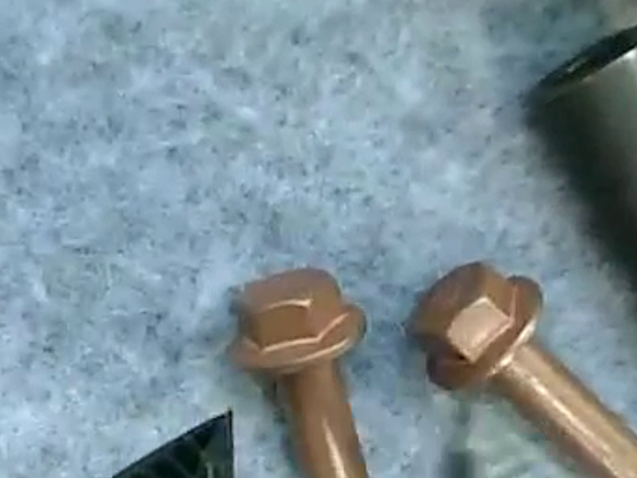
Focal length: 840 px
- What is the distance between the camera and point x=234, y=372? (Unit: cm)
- Roughly 13.0 cm from the viewpoint.
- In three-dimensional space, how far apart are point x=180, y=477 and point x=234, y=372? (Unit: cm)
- 2.4 cm or so.
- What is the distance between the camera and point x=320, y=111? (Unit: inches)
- Roughly 4.9 in.
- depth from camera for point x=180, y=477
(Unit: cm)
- Roughly 11.0 cm from the viewpoint.
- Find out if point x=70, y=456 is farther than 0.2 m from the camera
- no
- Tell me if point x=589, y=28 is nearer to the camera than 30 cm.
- yes
